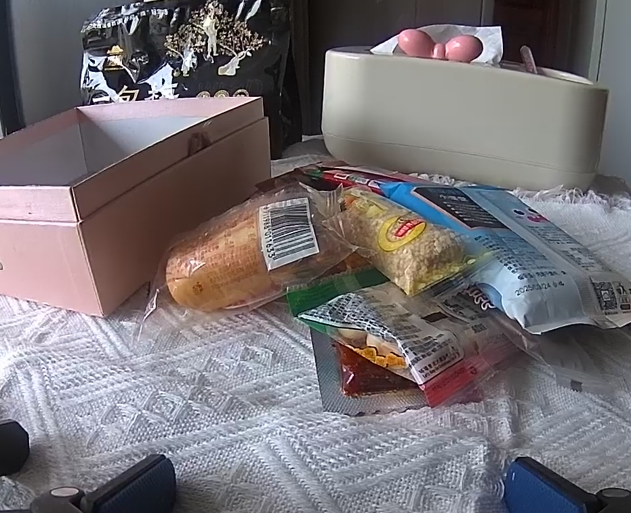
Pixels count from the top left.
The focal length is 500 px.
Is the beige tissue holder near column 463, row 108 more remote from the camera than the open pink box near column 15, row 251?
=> yep
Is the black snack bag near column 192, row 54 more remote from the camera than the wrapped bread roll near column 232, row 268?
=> yep
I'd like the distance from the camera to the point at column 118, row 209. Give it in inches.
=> Looks like 9.0 inches.
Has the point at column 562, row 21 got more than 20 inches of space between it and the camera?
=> yep
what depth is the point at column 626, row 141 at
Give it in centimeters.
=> 84.8 centimeters.
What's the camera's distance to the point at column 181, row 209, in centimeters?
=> 28.2 centimeters or so.
